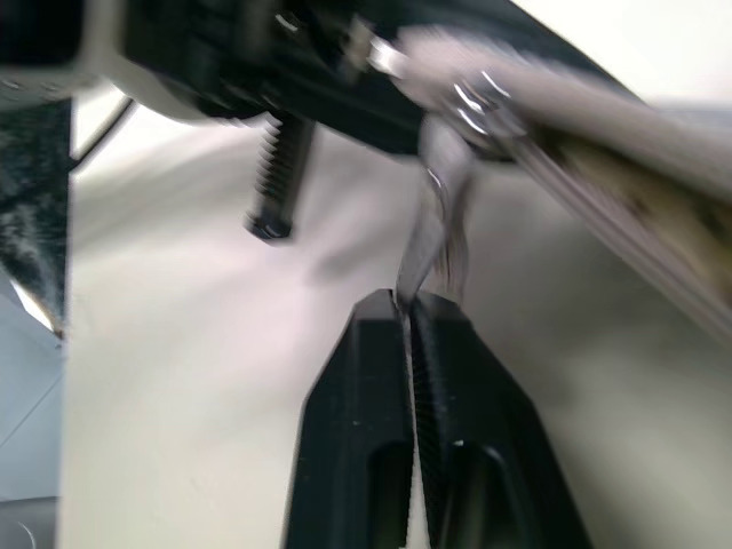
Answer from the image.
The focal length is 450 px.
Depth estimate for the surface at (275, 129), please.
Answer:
The depth is 12.6 cm.
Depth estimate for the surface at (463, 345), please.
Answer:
The depth is 7.3 cm.
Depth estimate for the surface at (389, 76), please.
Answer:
The depth is 8.2 cm.
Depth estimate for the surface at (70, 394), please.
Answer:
The depth is 15.2 cm.
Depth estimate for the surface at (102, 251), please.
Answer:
The depth is 19.9 cm.
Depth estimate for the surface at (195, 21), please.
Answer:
The depth is 8.9 cm.
